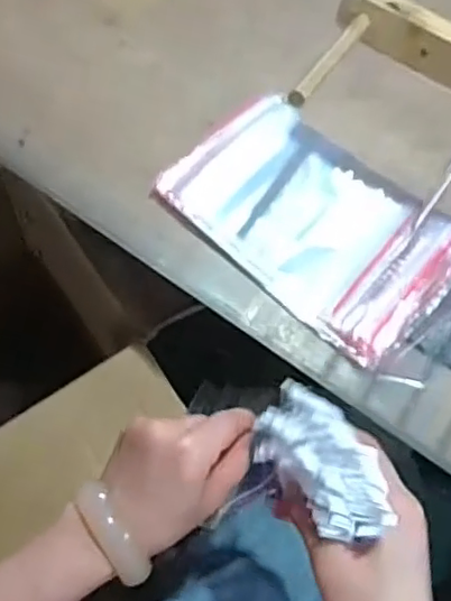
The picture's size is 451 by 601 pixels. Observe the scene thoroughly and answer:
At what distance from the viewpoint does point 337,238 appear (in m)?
0.521

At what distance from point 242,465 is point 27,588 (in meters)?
0.152

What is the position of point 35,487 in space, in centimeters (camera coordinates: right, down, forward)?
(-16.5, 16.1, 55.4)

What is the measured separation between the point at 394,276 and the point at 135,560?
27.9 centimetres

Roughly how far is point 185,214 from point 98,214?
0.069 meters

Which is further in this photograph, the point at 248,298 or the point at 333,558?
the point at 248,298

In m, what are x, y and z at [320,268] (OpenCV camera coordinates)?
(0.069, -0.023, 0.512)

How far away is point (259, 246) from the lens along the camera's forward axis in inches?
20.41

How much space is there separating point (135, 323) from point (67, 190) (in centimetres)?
14.6

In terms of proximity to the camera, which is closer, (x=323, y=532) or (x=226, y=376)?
(x=323, y=532)

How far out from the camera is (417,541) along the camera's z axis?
0.379 metres

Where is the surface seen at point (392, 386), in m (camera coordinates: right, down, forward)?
(0.117, 0.062, 0.495)

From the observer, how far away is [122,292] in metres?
0.606

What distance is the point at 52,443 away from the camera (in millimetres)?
559

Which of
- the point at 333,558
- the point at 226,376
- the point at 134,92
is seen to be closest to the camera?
the point at 333,558

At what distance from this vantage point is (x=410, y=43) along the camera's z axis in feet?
1.514

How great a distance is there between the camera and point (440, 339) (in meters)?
0.508

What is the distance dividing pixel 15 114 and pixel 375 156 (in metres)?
0.316

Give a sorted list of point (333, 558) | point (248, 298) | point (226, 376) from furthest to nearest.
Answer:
point (226, 376) > point (248, 298) > point (333, 558)

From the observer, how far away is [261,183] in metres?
0.538

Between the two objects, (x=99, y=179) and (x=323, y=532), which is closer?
(x=323, y=532)

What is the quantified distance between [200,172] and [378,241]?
0.148 metres

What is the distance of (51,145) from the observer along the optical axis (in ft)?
1.833
